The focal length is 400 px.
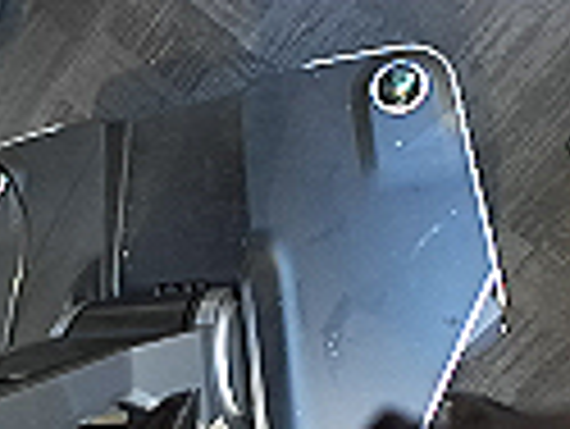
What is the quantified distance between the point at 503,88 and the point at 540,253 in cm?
27.4

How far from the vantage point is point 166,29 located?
803 mm

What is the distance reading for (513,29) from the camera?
67.8 cm

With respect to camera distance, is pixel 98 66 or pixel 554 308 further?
pixel 98 66

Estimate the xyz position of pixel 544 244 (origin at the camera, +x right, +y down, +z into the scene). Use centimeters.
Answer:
(41.4, 4.7, 65.6)

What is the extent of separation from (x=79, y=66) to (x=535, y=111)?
881 millimetres

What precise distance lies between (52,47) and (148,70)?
0.252 metres

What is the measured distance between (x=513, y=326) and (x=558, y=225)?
0.175 m

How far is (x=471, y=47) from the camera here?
689mm

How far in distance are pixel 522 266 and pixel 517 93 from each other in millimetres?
283

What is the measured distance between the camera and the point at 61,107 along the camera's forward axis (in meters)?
0.842

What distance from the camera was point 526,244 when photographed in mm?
662

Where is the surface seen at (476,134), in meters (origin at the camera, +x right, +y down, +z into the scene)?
(0.317, -0.133, 0.681)

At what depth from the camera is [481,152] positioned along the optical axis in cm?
67.8

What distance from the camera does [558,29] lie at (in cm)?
66.4

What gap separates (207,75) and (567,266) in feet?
2.318

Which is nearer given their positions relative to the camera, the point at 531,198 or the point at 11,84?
the point at 531,198

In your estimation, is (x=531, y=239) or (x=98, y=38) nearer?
(x=531, y=239)

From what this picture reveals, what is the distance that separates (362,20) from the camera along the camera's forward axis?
728mm

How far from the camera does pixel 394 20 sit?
2.354 feet

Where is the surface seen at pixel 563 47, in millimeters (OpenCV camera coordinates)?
(444, -267, 662)
